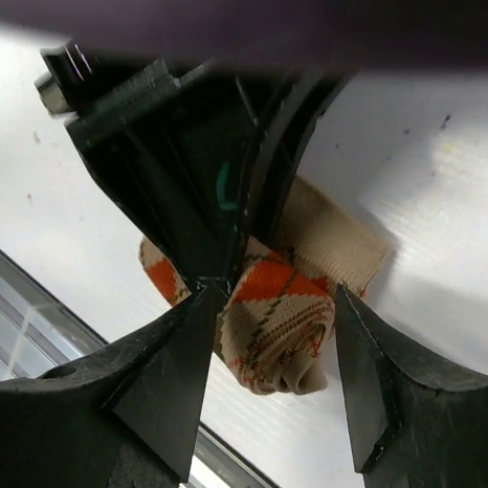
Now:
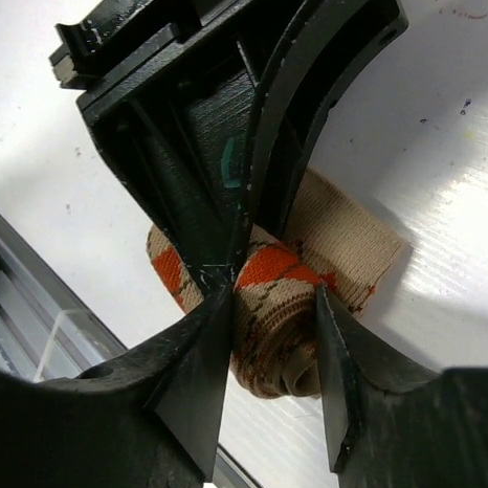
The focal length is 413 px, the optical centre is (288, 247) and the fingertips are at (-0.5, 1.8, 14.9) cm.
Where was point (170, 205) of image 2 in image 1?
[164, 222]
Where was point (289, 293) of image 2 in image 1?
[294, 309]
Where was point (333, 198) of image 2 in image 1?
[323, 207]
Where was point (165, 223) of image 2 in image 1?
[159, 238]
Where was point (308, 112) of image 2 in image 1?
[299, 128]
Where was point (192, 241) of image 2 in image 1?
[186, 255]
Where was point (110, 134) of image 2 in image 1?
[102, 157]
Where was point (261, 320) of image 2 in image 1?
[267, 334]
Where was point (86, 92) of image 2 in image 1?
[77, 120]
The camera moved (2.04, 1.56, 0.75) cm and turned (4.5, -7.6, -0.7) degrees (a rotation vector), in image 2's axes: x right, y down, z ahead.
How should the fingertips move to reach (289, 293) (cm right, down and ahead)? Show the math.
Match in image 1: (294, 309)
Lens distortion: small
Corrected for the turn = (294, 309) rotated by (-4.5, 7.6, 0.7) degrees = (349, 344)
Disparity in x = 349 - 289 = 60 px
Pixels from centre = 349 - 288 = 61 px
Depth = (focal length * move right - pixels from centre * move ahead) / disparity = (413 * 2.04 - 61 * 0.75) / 60 = (842.52 - 45.75) / 60 = 796.77 / 60 = 13.3 cm
Right of the camera = (x - centre x) * depth / focal length = (289 - 288) * 13.3 / 413 = 0.0 cm
Down from the camera = (y - centre y) * depth / focal length = (293 - 247) * 13.3 / 413 = 1.5 cm
Offset = (right, down, depth) - fingertips = (0.0, 1.5, 13.3) - (-0.5, 1.8, 14.9) = (0.5, -0.3, -1.6) cm
Is that point where the fingertips would close? maybe
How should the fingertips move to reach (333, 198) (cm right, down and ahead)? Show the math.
Match in image 1: (323, 207)
Lens distortion: small
Corrected for the turn = (323, 207) rotated by (-4.5, 7.6, 0.7) degrees = (379, 240)
Disparity in x = 379 - 333 = 46 px
Pixels from centre = 379 - 288 = 91 px
Depth = (focal length * move right - pixels from centre * move ahead) / disparity = (413 * 2.04 - 91 * 0.75) / 46 = (842.52 - 68.25) / 46 = 774.27 / 46 = 16.8 cm
Right of the camera = (x - centre x) * depth / focal length = (333 - 288) * 16.8 / 413 = 1.8 cm
Down from the camera = (y - centre y) * depth / focal length = (198 - 247) * 16.8 / 413 = -2.0 cm
Offset = (right, down, depth) - fingertips = (1.8, -2.0, 16.8) - (-0.5, 1.8, 14.9) = (2.3, -3.8, 1.9) cm
Is that point where the fingertips would close? no
